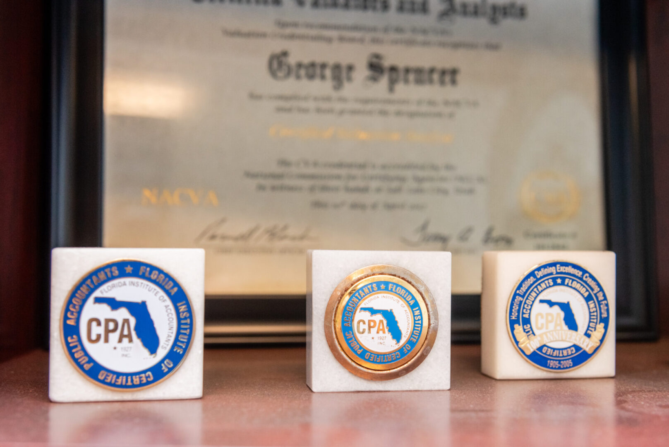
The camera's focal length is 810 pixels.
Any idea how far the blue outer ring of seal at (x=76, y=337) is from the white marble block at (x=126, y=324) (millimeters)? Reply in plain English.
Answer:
Measured point to point, the blue outer ring of seal at (x=76, y=337) and the white marble block at (x=126, y=324) are 23 mm apart.
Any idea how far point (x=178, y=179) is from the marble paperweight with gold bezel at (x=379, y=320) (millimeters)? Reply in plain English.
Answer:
Measured point to point, point (x=178, y=179) and the marble paperweight with gold bezel at (x=379, y=320) are 174 mm apart.
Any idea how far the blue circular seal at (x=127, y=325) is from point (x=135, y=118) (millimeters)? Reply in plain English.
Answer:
Measured point to point, the blue circular seal at (x=127, y=325) and point (x=135, y=118) are 166 mm apart.
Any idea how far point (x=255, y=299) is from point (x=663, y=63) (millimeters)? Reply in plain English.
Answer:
Measured point to point, point (x=255, y=299) and point (x=663, y=63) are 322 mm apart.
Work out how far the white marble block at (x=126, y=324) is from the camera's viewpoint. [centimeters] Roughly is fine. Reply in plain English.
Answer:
The camera sees the white marble block at (x=126, y=324) at a depth of 38 cm.
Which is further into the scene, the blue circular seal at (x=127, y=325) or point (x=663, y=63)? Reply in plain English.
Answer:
Comparing point (x=663, y=63) and the blue circular seal at (x=127, y=325), the more distant object is point (x=663, y=63).
